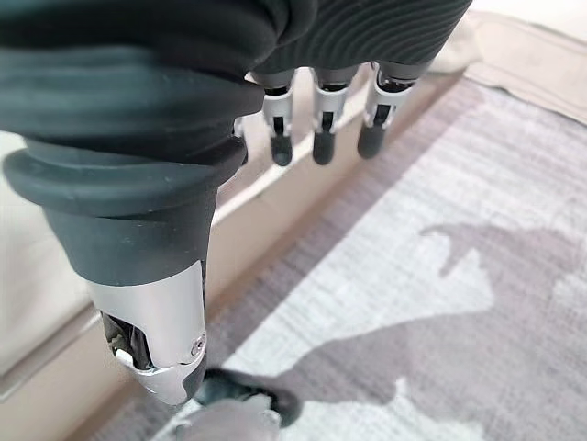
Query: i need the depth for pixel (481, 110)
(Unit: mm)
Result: 918
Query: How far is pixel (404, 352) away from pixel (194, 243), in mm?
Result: 642
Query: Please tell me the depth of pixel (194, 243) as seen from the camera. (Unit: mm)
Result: 61
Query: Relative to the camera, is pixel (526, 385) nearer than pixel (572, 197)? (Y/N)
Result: Y.
